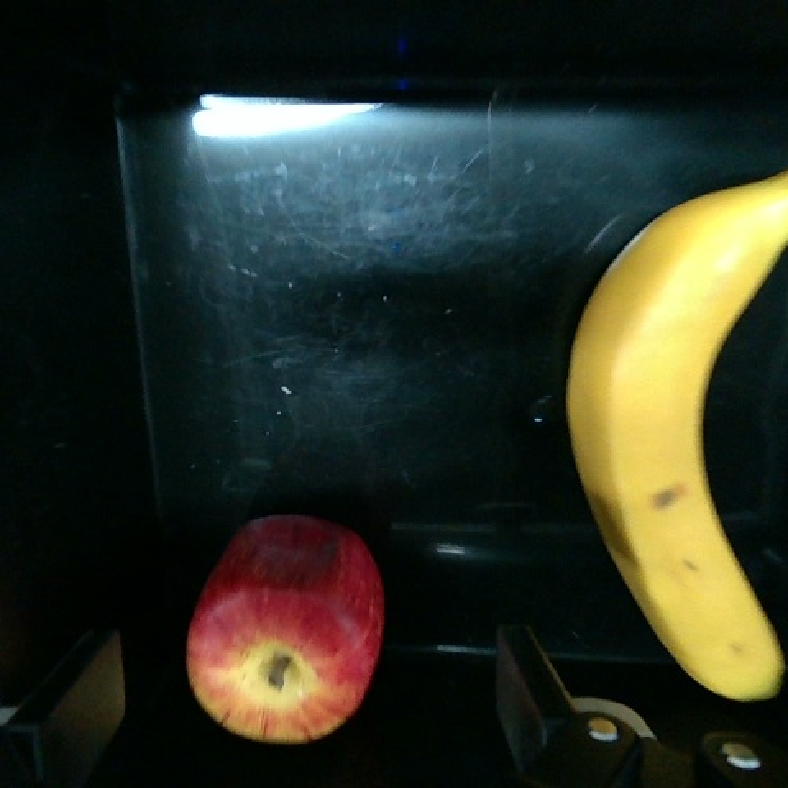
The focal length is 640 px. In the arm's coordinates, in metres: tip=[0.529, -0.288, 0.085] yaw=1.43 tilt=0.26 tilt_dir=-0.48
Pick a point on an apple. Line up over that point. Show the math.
Apple: pixel (286, 627)
Where the gripper would land: (345, 486)
Error right in the image ≈ -0.013 m
Error up in the image ≈ -0.017 m
Image right, in the arm's axes = (cos(yaw), sin(yaw)) = (cos(1.43), sin(1.43)) = (0.140, 0.990)
Image up, in the arm's axes = (-sin(yaw), cos(yaw)) = (-0.990, 0.140)
Move = error right × image right + error up × image up = -0.013 × (0.140, 0.990) + (-0.017) × (-0.990, 0.140) = (0.015, -0.015) m
Target = tip + move = (0.529, -0.288) + (0.015, -0.015) = (0.544, -0.303) m
Distance to move = √(0.015² + (-0.015)²) = 0.021 m
Lined up before the move (within 0.02 m)? 0.021 ≥ 0.02, so no
